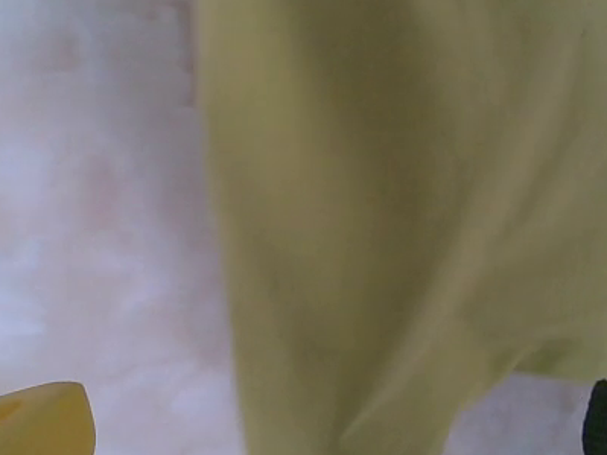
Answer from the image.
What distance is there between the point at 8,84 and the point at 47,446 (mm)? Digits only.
111

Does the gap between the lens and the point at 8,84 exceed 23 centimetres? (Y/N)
N

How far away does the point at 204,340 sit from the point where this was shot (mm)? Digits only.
205

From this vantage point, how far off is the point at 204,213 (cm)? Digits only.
19.4

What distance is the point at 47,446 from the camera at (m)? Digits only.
0.086

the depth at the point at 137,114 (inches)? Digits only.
7.0

